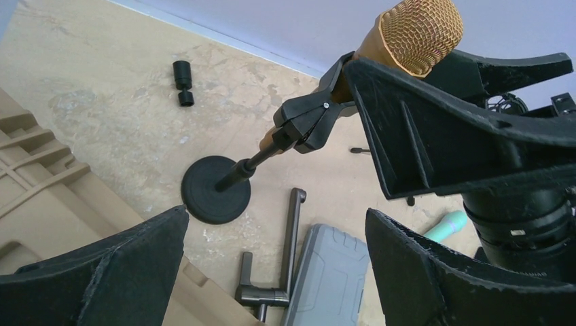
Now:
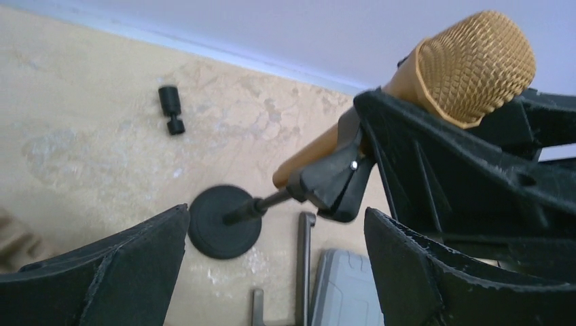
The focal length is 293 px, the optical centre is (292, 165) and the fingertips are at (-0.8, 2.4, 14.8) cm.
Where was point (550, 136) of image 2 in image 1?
[494, 87]
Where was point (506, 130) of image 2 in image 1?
[466, 85]
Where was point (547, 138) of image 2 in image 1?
[492, 89]
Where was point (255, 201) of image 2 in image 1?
[245, 161]
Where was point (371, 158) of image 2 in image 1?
[342, 105]
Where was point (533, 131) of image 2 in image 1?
[484, 84]
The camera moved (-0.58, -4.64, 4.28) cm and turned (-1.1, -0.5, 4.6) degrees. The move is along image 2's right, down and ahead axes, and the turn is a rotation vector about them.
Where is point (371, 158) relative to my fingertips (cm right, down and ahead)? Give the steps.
Match in image 1: (342, 105)
Lens distortion: small
Corrected for the turn = (342, 105) rotated by (1.1, 0.5, -4.6) degrees = (340, 95)
Shift in y = 95 - 158 = -63 px
Pixels from centre = 95 - 165 = -70 px
Depth = (focal length · move down - pixels from centre · move ahead) / shift = (293 · (-4.64) - (-70) · 4.28) / (-63) = (-1359.52 - (-299.6)) / (-63) = -1059.92 / (-63) = 16.8 cm
Right of the camera = (x - centre x) · depth / focal length = (371 - 292) · 16.8 / 293 = 4.5 cm
Down from the camera = (y - centre y) · depth / focal length = (158 - 165) · 16.8 / 293 = -0.4 cm
From the fingertips = (right, down, depth) - fingertips = (4.5, -0.4, 16.8) - (-0.8, 2.4, 14.8) = (5.3, -2.8, 2.0) cm
Between the fingers? no
